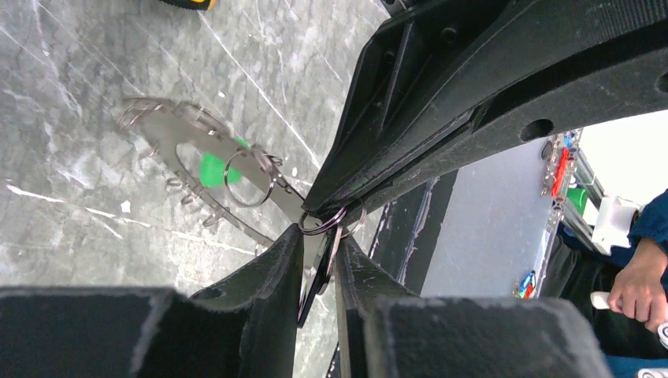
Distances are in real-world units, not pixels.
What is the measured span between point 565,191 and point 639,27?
0.83 meters

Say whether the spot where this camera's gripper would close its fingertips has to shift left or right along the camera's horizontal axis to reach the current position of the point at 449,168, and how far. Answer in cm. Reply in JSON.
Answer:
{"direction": "right", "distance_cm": 4.6}

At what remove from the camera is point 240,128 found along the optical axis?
28.7cm

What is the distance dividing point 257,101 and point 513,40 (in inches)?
9.32

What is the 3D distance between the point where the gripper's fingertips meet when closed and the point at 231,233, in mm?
167

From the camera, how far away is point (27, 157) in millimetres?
205

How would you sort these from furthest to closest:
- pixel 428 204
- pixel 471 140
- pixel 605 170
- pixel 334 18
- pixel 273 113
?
pixel 605 170 > pixel 428 204 > pixel 334 18 > pixel 273 113 > pixel 471 140

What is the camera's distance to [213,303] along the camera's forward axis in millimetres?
66

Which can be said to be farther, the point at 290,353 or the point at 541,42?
the point at 290,353

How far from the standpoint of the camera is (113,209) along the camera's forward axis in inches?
9.32

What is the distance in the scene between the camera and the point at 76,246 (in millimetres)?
226

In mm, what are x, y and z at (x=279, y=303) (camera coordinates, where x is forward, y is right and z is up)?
(85, -13, -28)

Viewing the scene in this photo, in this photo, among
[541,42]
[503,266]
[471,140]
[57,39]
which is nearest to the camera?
[541,42]

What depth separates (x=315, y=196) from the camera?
131mm

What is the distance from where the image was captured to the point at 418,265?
0.46m

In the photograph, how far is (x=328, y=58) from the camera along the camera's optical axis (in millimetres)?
333

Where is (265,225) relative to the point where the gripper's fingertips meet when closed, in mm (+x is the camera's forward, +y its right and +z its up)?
(163, -56, -14)

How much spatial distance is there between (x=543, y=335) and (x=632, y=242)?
1.12 metres

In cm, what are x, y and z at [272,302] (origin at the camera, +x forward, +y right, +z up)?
(7.6, -1.4, -2.5)

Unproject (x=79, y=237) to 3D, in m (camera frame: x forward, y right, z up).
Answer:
(0.226, -0.171, -0.031)

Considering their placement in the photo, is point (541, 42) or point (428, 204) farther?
point (428, 204)

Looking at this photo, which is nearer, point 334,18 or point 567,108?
point 567,108

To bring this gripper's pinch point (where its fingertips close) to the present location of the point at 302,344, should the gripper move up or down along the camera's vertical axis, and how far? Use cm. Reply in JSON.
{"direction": "down", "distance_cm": 14.4}

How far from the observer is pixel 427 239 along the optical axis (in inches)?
18.25

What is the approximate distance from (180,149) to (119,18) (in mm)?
94

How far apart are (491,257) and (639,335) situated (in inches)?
22.12

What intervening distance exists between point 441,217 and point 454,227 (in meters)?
0.04
